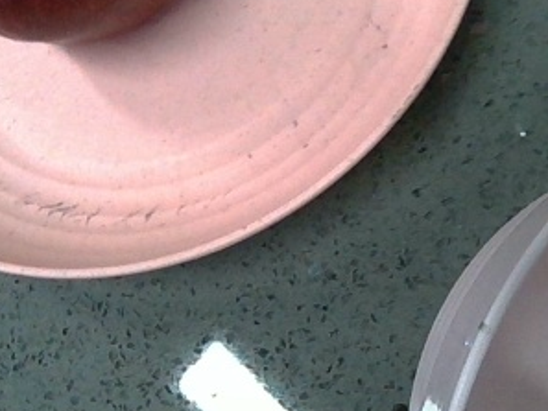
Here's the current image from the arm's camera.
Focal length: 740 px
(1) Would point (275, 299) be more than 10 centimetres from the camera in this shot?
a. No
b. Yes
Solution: b.
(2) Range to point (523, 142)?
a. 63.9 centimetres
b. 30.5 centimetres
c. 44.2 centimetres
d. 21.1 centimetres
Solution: d.
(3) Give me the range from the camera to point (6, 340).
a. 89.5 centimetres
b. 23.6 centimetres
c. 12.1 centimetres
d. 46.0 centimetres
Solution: b.
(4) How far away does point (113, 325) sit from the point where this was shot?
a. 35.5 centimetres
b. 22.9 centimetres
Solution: b.
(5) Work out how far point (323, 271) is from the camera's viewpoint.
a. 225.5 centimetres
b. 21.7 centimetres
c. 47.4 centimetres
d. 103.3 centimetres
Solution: b.
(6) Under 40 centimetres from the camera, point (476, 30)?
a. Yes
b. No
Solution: a.
